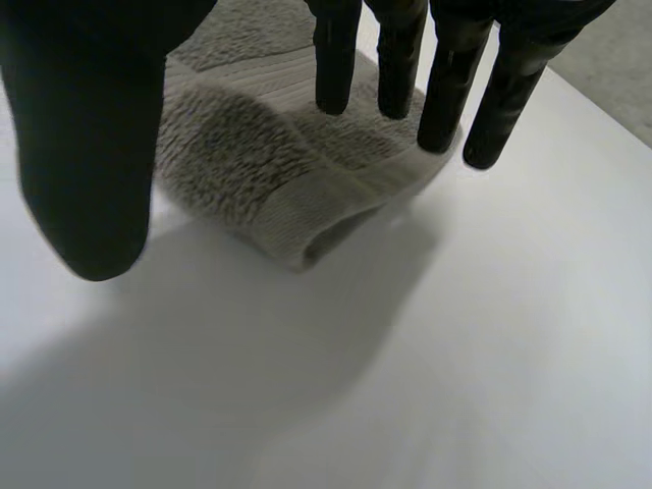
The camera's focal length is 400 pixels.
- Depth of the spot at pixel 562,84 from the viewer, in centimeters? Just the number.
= 51.3
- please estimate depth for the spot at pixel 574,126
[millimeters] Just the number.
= 434
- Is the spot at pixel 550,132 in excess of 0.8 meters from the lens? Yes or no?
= No
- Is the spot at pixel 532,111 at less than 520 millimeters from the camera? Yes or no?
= Yes
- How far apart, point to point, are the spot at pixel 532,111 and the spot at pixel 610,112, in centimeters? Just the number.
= 20.3
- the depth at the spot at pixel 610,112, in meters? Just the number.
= 0.524
